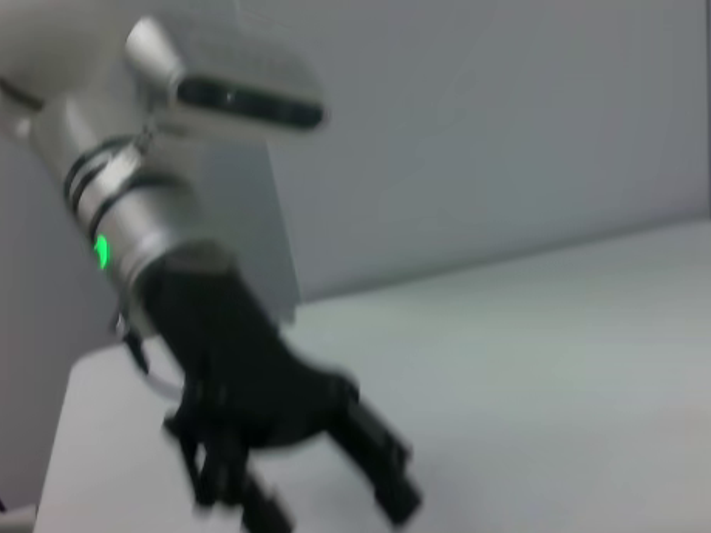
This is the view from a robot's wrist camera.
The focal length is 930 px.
- From the camera, how far is the spot at [411, 149]?
a) 230.5 centimetres b) 136.1 centimetres c) 80.3 centimetres d) 47.4 centimetres
- c
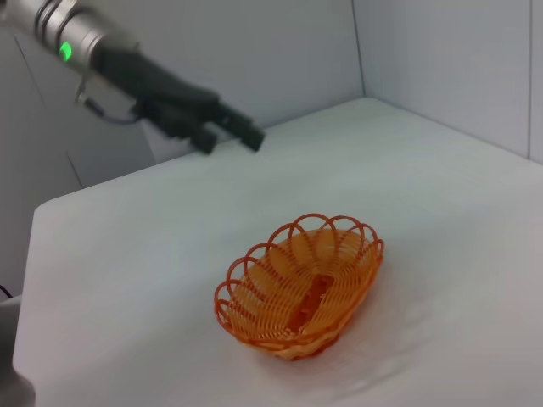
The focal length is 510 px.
- From the camera, how far is the spot at [114, 270]?
a) 58.8 centimetres b) 94.1 centimetres
- a
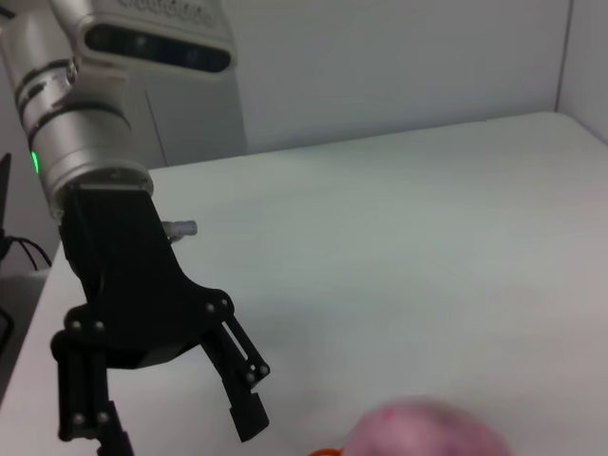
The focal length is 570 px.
- From the camera, how far is the spot at [524, 55]?
a) 11.7 centimetres b) 21.1 centimetres c) 68.4 centimetres d) 38.0 centimetres
- c
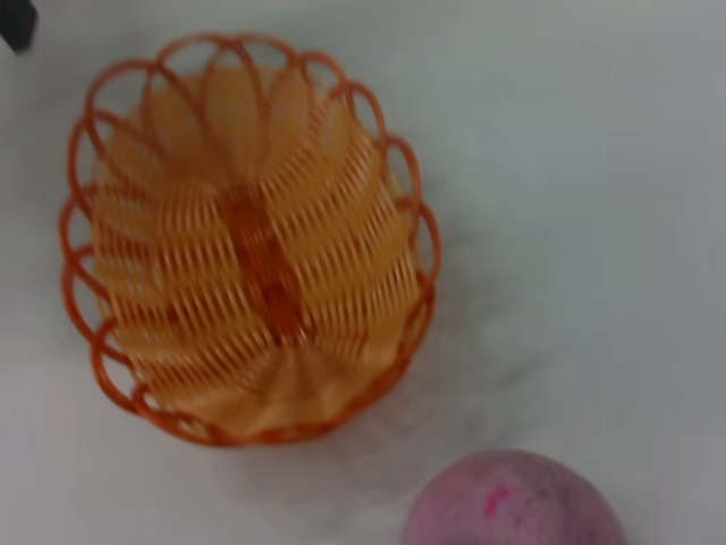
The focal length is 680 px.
- From the camera, how far is the spot at [421, 28]?
a) 73.7 centimetres b) 34.2 centimetres c) 159.1 centimetres
- b
